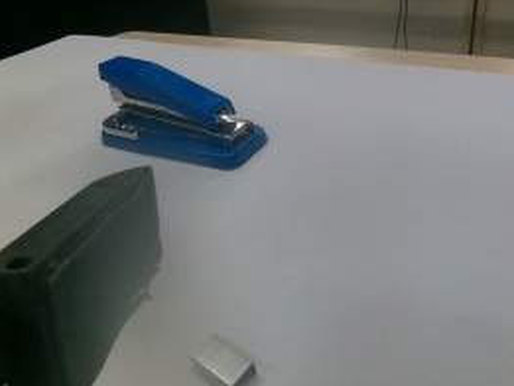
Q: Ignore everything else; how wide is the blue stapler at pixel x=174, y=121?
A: 5.7 centimetres
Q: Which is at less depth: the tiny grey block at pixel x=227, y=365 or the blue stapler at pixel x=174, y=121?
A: the tiny grey block
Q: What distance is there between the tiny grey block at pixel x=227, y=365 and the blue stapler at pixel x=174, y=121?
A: 19.4 centimetres
